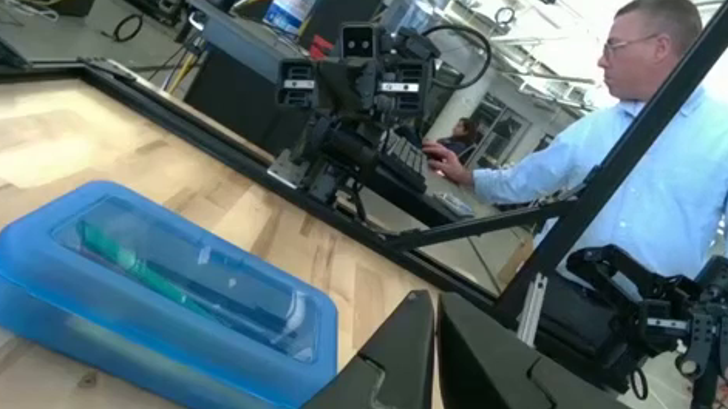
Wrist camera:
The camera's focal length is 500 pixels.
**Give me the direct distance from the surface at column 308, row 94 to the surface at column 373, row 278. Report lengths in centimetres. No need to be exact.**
24 cm

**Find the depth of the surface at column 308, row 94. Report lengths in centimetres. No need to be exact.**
61 cm

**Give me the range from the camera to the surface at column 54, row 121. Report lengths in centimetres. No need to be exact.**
45 cm

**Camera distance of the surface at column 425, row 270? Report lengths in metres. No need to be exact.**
0.61 m

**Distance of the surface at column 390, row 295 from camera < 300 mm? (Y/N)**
N

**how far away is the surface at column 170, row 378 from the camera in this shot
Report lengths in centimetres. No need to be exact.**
25 cm

